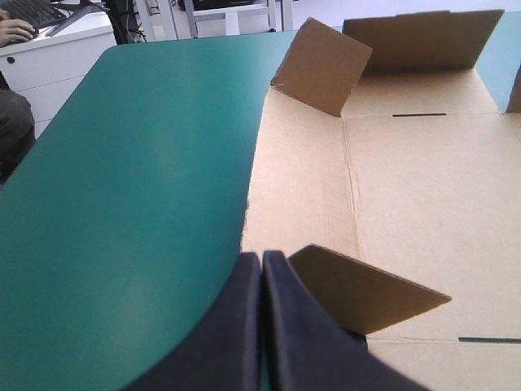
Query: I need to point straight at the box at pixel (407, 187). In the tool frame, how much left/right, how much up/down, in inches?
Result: Shift 5.6 in to the right and 2.9 in down.
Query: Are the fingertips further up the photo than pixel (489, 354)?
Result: Yes.
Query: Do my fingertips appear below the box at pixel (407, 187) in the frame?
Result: Yes.
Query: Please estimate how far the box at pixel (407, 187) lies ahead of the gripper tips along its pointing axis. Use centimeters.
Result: Still 25.2 cm.
